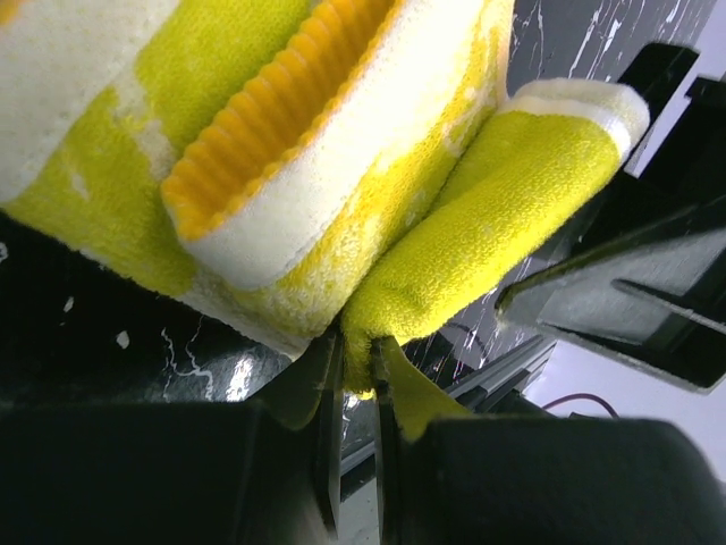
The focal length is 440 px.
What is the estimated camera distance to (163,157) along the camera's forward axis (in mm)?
77

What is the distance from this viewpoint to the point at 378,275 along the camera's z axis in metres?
0.123

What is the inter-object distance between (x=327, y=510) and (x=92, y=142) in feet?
0.252

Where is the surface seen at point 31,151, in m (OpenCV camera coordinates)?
(-0.047, -0.017, 0.061)

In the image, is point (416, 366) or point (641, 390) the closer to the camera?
point (416, 366)

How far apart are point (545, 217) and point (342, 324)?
0.215 feet

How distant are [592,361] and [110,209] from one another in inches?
31.47

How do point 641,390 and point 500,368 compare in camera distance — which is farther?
point 641,390

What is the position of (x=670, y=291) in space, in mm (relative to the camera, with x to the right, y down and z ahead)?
(99, 5, 142)

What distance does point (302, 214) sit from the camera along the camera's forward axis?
0.091m

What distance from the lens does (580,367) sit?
747mm

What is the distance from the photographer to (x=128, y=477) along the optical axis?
0.099ft

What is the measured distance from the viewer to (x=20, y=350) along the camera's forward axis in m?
0.079

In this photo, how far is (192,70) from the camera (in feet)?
0.249

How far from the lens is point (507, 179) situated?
0.128 metres

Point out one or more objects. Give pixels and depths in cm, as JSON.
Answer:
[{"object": "roll", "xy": [285, 170], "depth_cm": 8.4}]

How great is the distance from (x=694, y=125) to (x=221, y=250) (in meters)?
0.201
